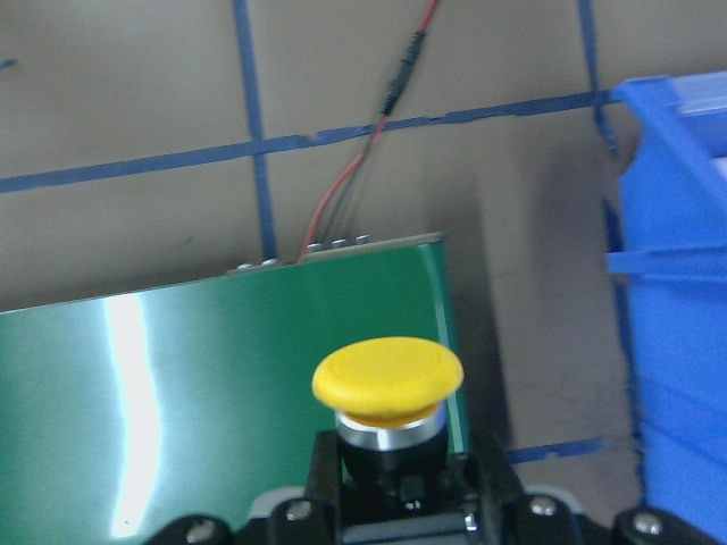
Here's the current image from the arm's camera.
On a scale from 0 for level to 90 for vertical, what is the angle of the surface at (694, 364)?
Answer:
~88 degrees
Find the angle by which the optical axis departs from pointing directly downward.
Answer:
~2 degrees
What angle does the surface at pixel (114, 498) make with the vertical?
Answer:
~89 degrees
